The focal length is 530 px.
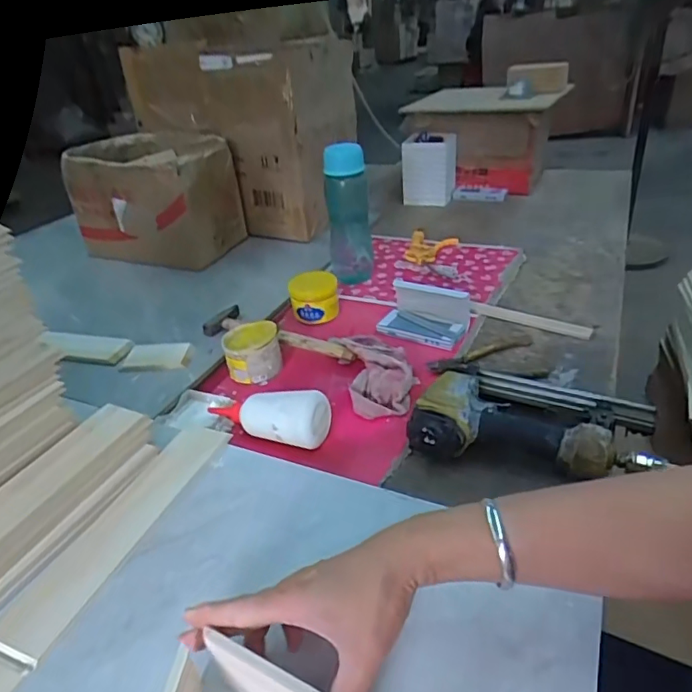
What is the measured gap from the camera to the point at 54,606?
452 millimetres

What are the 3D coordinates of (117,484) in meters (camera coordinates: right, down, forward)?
(-0.241, 0.146, 0.562)

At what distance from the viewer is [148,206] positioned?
1047 millimetres

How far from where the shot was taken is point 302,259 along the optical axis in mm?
1103

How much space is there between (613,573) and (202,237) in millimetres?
941

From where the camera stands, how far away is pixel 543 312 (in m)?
0.810

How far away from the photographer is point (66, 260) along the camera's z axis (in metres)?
1.181

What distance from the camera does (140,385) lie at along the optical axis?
2.453ft

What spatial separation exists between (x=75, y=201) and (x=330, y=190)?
567 mm

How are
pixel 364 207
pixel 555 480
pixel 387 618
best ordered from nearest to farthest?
pixel 387 618
pixel 555 480
pixel 364 207

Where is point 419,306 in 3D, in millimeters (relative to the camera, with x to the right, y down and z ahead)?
(117, -63, 841)

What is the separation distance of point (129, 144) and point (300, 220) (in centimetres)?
44.2

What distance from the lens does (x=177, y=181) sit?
99.5 centimetres

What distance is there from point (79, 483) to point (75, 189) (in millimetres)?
763

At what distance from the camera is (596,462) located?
1.648 ft

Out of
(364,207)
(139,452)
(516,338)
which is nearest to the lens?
(139,452)

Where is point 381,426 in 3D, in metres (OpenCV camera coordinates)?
(0.042, 0.096, 0.638)

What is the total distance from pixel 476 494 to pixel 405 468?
3.09 inches

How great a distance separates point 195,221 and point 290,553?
75.0cm

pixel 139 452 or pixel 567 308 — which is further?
pixel 567 308

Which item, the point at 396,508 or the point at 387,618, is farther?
the point at 396,508

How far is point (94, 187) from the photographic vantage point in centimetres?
106.2

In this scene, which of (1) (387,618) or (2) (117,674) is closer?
(1) (387,618)
